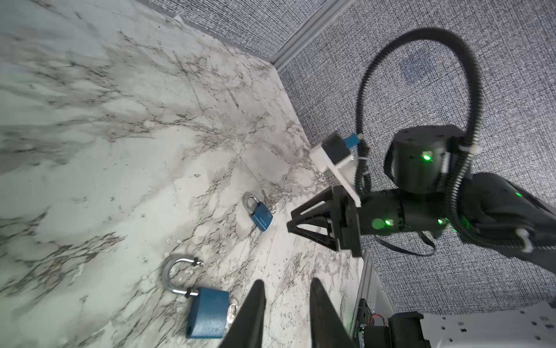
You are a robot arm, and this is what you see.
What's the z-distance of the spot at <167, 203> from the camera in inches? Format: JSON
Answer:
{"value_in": 9.3}
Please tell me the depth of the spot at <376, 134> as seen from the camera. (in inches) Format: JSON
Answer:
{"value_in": 24.6}
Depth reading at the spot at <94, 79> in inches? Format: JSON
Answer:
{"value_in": 8.8}
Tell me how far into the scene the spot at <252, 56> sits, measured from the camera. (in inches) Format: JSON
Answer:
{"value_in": 22.1}
